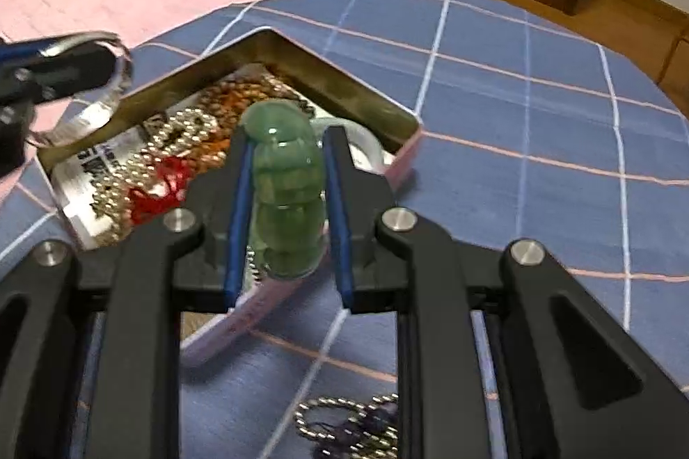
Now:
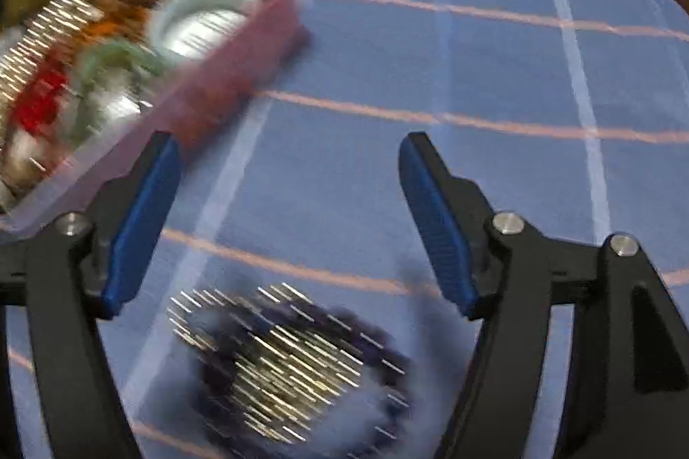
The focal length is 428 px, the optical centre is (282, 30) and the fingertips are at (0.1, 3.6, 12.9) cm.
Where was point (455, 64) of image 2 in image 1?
[529, 210]
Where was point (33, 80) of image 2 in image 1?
[152, 185]
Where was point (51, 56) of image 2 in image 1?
[171, 163]
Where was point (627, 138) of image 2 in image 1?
[652, 278]
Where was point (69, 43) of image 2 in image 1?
[189, 153]
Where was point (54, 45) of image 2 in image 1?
[173, 153]
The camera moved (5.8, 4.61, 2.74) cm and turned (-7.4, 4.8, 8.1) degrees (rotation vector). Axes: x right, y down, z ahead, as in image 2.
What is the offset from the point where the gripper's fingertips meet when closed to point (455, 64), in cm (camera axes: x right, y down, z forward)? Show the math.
Same point in image 1: (529, 210)
Lens distortion: too large to triangulate
Depth ≈ 22.9 cm
Right of the camera ≈ 9.8 cm
Down from the camera ≈ 1.9 cm
From the fingertips = (right, down, depth) - fingertips = (9.8, 1.9, 22.9) - (0.1, 3.6, 12.9) = (9.7, -1.7, 10.0) cm
Between the fingers? no
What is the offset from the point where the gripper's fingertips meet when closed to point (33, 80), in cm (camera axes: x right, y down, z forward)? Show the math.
Same point in image 1: (152, 185)
Lens distortion: too large to triangulate
Depth ≈ 21.5 cm
Right of the camera ≈ -14.4 cm
Down from the camera ≈ 2.8 cm
From the fingertips = (right, down, depth) - fingertips = (-14.4, 2.8, 21.5) - (0.1, 3.6, 12.9) = (-14.5, -0.8, 8.6) cm
Between the fingers? no
